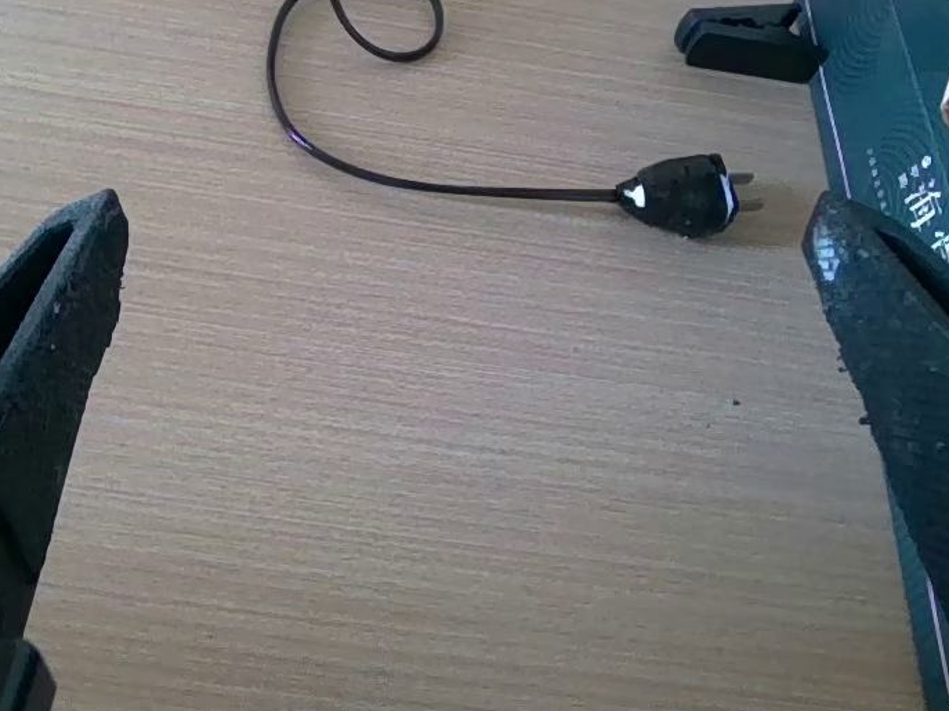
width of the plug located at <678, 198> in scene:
33 mm.
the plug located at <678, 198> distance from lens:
366 mm.
